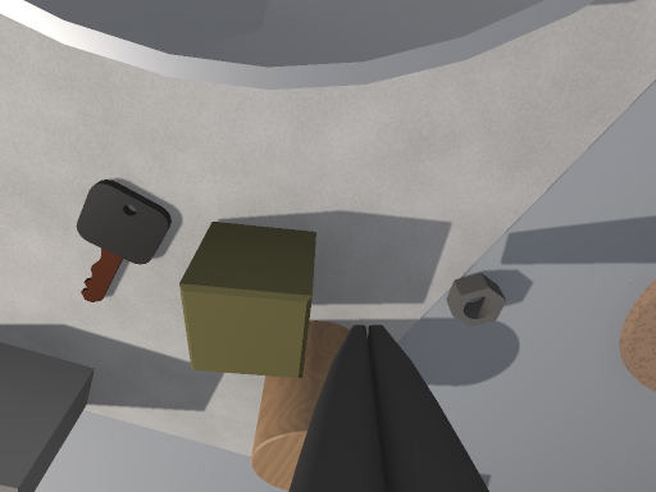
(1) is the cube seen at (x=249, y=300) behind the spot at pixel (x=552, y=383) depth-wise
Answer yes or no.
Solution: no
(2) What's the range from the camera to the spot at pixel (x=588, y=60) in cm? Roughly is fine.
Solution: 9
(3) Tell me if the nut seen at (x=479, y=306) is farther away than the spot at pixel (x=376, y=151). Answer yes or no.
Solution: yes
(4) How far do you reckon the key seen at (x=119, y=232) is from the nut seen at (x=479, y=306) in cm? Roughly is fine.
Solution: 12
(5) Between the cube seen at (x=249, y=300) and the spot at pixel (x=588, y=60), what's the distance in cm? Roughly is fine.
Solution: 10
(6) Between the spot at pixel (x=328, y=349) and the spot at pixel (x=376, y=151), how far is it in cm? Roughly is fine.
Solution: 7
